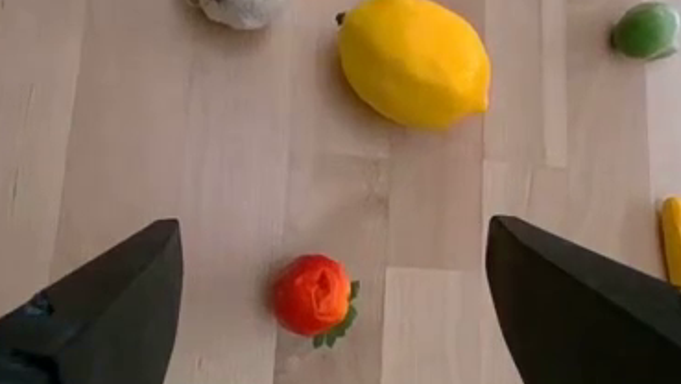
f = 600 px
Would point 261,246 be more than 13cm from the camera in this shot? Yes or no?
Yes.
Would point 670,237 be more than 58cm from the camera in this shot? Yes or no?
No.
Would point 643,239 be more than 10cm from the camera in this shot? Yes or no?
Yes.
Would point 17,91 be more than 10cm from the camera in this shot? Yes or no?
Yes.
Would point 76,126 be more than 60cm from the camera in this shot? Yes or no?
No.
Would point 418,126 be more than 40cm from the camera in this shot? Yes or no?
No.
